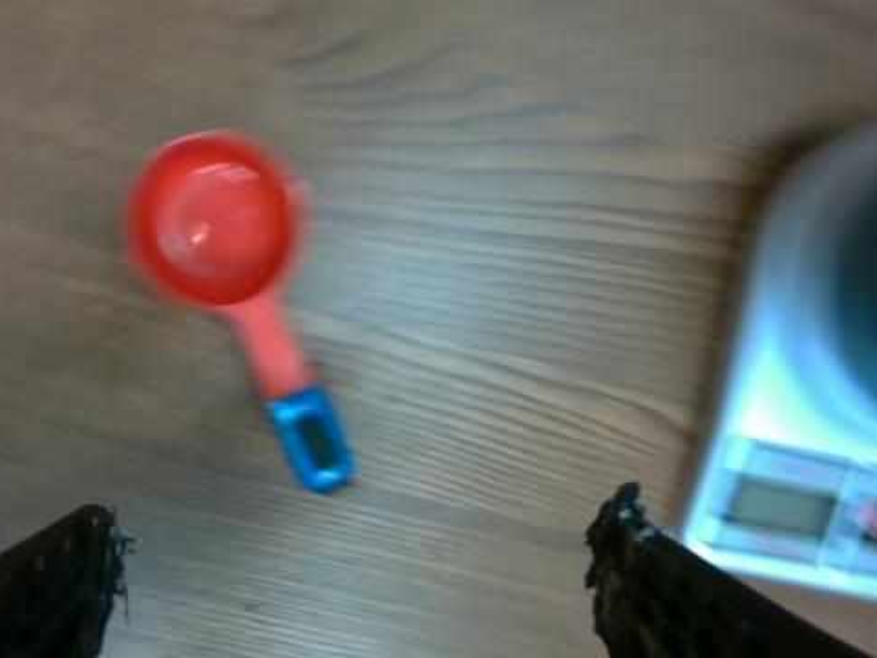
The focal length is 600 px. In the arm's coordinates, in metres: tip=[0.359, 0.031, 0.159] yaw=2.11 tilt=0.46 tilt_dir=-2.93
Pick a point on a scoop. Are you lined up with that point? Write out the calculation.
Scoop: at (218, 198)
Spot straight below the gripper: (305, 407)
Gap right in the picture ≈ -0.035 m
Gap up in the picture ≈ 0.084 m
Picture right, in the arm's axes = (cos(yaw), sin(yaw)) = (cos(2.11), sin(2.11)) = (-0.513, 0.858)
Picture up, in the arm's axes = (-sin(yaw), cos(yaw)) = (-0.858, -0.513)
Move = gap right * picture right + gap up * picture up = -0.035 * (-0.513, 0.858) + 0.084 * (-0.858, -0.513) = (-0.054, -0.073) m
Goal = tip + move = (0.359, 0.031) + (-0.054, -0.073) = (0.305, -0.042) m
Length of the move = sqrt((-0.054)^2 + (-0.073)^2) = 0.091 m
Lined up (within 0.02 m)? 0.091 >= 0.02, so no
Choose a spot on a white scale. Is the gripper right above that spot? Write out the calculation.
White scale: at (819, 472)
Spot straight below the gripper: (305, 407)
Gap right in the picture ≈ 0.243 m
Gap up in the picture ≈ -0.036 m
Picture right, in the arm's axes = (cos(yaw), sin(yaw)) = (cos(2.11), sin(2.11)) = (-0.513, 0.858)
Picture up, in the arm's axes = (-sin(yaw), cos(yaw)) = (-0.858, -0.513)
Move = gap right * picture right + gap up * picture up = 0.243 * (-0.513, 0.858) + (-0.036) * (-0.858, -0.513) = (-0.094, 0.227) m
Goal = tip + move = (0.359, 0.031) + (-0.094, 0.227) = (0.265, 0.258) m
Length of the move = sqrt((-0.094)^2 + 0.227^2) = 0.246 m
Lined up (within 0.02 m)? 0.246 >= 0.02, so no
